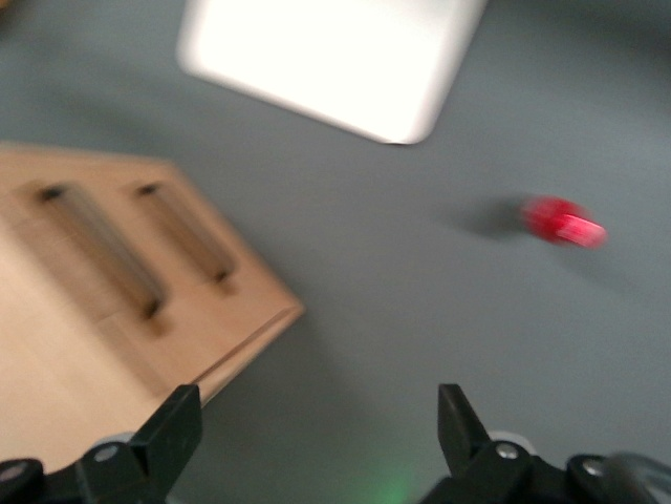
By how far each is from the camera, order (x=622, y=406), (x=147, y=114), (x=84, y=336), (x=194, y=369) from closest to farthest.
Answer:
(x=84, y=336), (x=194, y=369), (x=622, y=406), (x=147, y=114)

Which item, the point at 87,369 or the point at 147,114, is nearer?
the point at 87,369

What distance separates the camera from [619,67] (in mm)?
497

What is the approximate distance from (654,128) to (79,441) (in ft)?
2.330

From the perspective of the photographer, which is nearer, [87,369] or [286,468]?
[87,369]

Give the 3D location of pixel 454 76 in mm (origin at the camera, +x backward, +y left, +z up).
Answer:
(-546, -155, 240)

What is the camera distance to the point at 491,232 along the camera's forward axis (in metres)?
0.565

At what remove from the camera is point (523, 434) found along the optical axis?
59.8cm

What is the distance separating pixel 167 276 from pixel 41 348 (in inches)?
5.45

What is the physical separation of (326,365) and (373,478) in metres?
0.208

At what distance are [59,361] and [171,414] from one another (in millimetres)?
290

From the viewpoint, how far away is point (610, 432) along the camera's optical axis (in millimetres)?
566

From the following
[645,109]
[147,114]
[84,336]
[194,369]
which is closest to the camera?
[84,336]

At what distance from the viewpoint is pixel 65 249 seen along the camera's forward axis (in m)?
0.362

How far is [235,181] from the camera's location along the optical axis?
0.656 meters

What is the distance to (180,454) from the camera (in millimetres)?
123

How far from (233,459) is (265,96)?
638 millimetres

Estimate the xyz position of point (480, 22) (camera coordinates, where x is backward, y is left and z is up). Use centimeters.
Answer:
(-52.7, -18.5, 30.3)

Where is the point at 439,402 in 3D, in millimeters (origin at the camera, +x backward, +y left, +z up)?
(-133, -33, -50)

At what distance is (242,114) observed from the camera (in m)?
0.635

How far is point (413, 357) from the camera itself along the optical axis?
0.622m

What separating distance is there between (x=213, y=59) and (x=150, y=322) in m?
0.446
